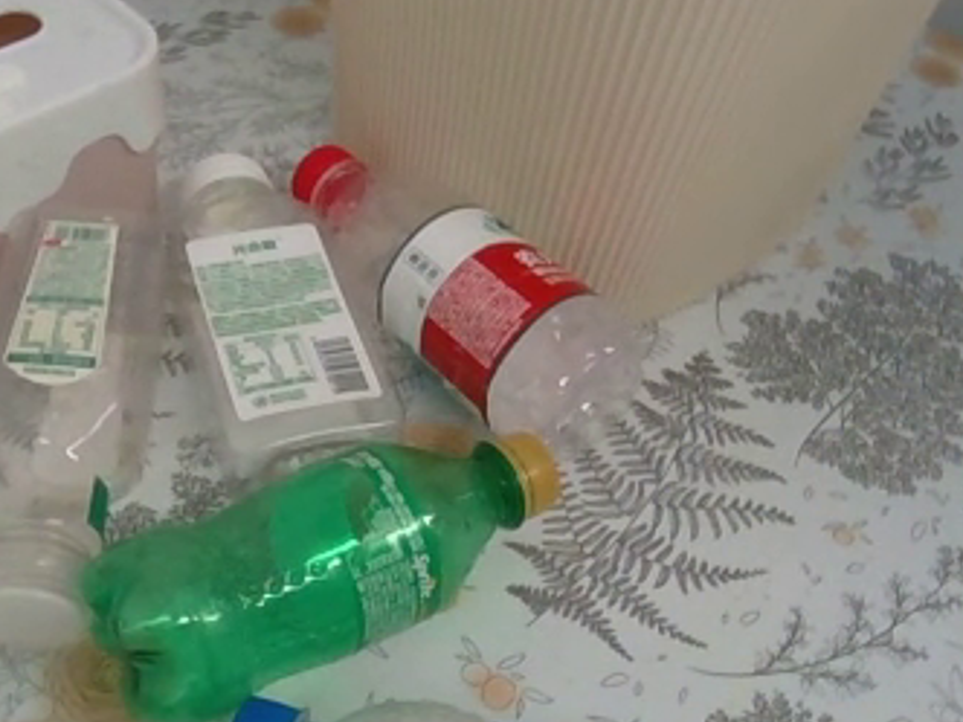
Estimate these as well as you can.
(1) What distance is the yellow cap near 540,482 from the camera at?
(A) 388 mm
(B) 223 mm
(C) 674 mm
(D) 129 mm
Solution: (A)
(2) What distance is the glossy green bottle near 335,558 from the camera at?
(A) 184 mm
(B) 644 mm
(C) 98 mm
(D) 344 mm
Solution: (D)
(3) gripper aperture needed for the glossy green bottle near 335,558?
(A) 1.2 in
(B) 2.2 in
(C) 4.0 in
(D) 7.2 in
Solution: (B)
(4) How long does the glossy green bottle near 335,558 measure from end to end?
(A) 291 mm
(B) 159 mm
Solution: (B)
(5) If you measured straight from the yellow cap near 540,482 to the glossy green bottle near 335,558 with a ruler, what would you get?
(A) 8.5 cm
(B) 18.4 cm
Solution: (A)
